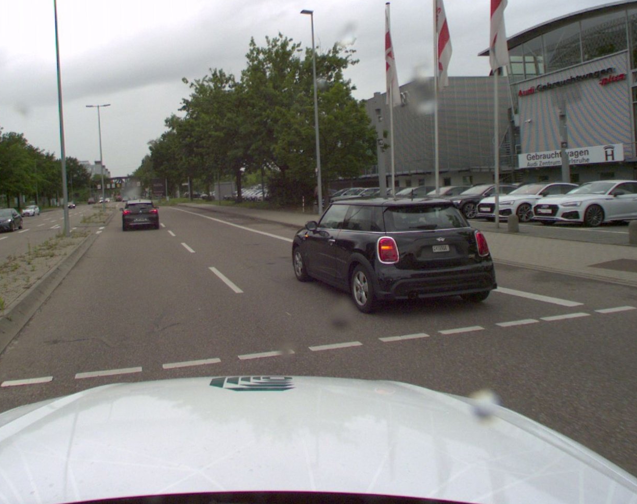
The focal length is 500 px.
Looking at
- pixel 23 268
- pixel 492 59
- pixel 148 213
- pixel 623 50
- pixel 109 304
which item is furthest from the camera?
pixel 623 50

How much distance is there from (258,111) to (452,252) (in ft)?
97.0

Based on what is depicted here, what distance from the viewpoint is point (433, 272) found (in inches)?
235

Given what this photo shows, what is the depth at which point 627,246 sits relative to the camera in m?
10.9

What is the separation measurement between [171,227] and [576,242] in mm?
17784

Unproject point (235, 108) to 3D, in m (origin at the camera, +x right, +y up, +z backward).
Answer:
(-6.13, 10.13, -34.81)

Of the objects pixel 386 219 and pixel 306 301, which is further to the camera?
pixel 306 301

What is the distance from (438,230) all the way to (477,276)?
64 cm

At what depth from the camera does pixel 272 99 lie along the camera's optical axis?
34.5m

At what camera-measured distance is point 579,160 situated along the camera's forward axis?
34.3m

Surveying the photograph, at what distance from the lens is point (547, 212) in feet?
54.3

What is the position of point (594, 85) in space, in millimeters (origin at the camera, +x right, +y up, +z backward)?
(17077, 10480, -33729)

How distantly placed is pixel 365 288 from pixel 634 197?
44.4 ft

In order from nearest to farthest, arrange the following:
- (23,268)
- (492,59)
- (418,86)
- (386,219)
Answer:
1. (386,219)
2. (23,268)
3. (492,59)
4. (418,86)

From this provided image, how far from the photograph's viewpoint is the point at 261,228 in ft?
72.1

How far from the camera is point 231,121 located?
3197 cm

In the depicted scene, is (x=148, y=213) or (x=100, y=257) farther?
(x=148, y=213)

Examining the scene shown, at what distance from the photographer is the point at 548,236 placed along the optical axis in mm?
13017

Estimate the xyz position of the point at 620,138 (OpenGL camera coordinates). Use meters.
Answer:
(17.78, 6.90, -32.79)

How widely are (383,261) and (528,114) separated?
122ft

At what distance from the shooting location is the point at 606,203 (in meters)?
16.2

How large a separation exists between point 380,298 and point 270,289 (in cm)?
245

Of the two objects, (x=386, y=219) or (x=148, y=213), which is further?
(x=148, y=213)
